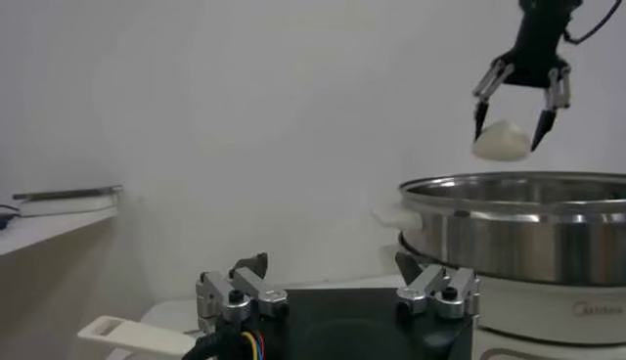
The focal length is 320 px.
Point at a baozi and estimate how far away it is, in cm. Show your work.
Position in the image: (502, 140)
Edges: (499, 160), (503, 120)
Apparent size = √((503 - 499)² + (160 - 120)²) = 40 px
True size ≈ 5.8 cm
Distance = focal length × true size / apparent size = 320 × 5.8 / 40 = 46.4 cm
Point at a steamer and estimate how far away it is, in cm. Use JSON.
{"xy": [529, 230], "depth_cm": 27.3}
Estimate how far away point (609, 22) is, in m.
0.675
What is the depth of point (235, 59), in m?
0.623
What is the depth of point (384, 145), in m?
0.671
